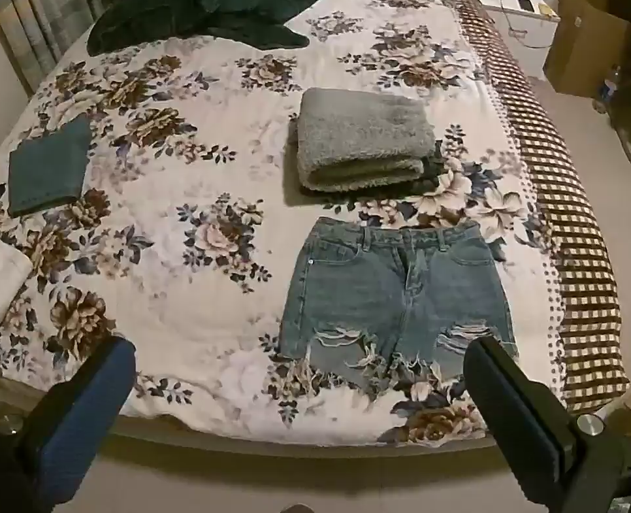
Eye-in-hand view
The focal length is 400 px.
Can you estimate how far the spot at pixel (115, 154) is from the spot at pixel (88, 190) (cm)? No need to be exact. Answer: The segment joining the spot at pixel (88, 190) and the spot at pixel (115, 154) has a length of 14 centimetres.
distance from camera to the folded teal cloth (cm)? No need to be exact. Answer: The folded teal cloth has a depth from the camera of 92 centimetres.
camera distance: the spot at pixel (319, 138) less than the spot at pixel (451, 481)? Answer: yes
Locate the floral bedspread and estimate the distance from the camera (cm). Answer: (190, 144), 100 centimetres
